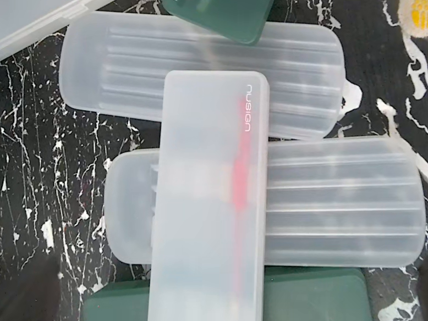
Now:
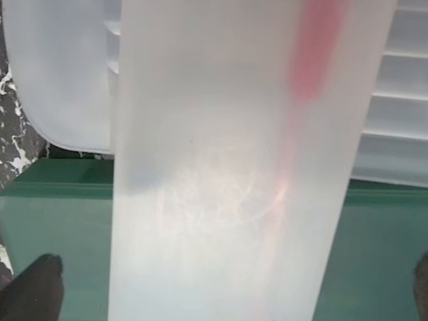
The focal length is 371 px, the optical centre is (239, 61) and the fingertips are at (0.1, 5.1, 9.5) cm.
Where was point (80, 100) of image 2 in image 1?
[136, 236]
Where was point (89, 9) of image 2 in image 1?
[144, 182]
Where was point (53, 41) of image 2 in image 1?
[125, 202]
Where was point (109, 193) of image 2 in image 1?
[147, 291]
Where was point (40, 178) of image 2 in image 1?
[109, 291]
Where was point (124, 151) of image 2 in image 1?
[155, 266]
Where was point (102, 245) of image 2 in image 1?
out of view
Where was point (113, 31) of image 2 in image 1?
[154, 190]
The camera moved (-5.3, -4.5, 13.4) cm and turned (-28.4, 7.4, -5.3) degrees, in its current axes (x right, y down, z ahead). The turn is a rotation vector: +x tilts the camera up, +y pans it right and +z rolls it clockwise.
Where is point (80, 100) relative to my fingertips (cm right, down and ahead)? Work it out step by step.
Same point in image 1: (136, 236)
Lens distortion: small, but non-square pixels can throw off triangulation
Depth ≈ 14.2 cm
Right of the camera = (x - centre x) · depth / focal length = (80 - 239) · 14.2 / 371 = -6.1 cm
Down from the camera = (y - centre y) · depth / focal length = (100 - 61) · 14.2 / 371 = 1.5 cm
Offset = (right, down, depth) - fingertips = (-6.1, 1.5, 14.2) - (0.1, 5.1, 9.5) = (-6.2, -3.6, 4.7) cm
Between the fingers? no
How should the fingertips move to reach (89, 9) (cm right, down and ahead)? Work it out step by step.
Same point in image 1: (144, 182)
Lens distortion: small, but non-square pixels can throw off triangulation
Depth ≈ 13.2 cm
Right of the camera ≈ -5.3 cm
Down from the camera ≈ -1.7 cm
Offset = (right, down, depth) - fingertips = (-5.3, -1.7, 13.2) - (0.1, 5.1, 9.5) = (-5.4, -6.8, 3.7) cm
Between the fingers? no
